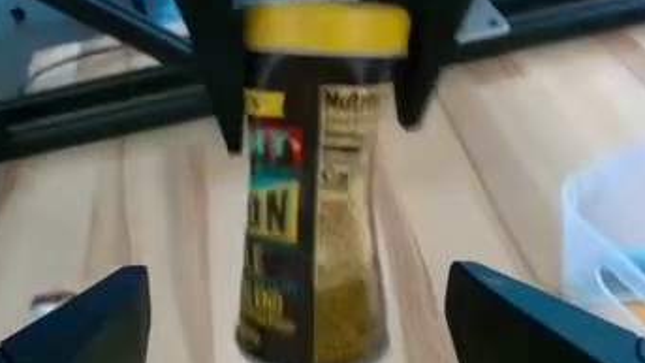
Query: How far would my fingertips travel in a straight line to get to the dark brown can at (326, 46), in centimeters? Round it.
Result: 6
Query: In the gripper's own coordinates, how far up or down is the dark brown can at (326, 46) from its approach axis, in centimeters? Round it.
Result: 4 up
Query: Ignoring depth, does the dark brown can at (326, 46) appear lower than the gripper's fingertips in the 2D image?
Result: no
